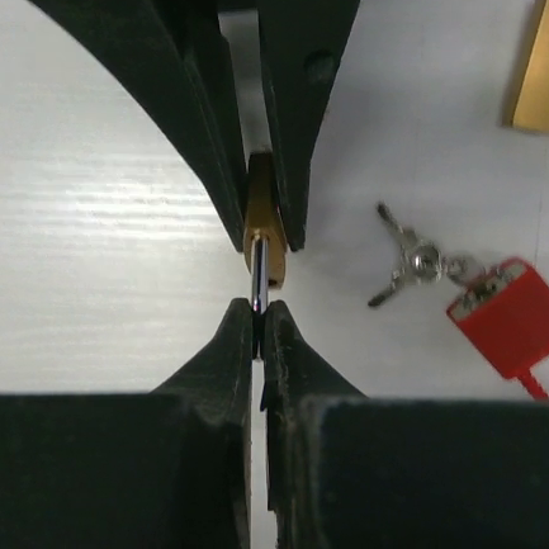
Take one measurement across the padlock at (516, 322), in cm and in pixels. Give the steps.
Actual size ~ 3.5 cm
Opposite edges: (479, 277), (544, 356)
Size in the image = sqrt((544 - 479)**2 + (356 - 277)**2) = 102 px
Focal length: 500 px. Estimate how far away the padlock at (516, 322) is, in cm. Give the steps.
Distance = focal length * actual size / size in the image = 500 * 3.5 / 102 = 17.2 cm
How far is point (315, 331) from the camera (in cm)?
19.4
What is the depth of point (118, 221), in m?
0.191
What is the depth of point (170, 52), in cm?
9.8
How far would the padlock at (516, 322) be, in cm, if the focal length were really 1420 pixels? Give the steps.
Distance = focal length * actual size / size in the image = 1420 * 3.5 / 102 = 48.7 cm
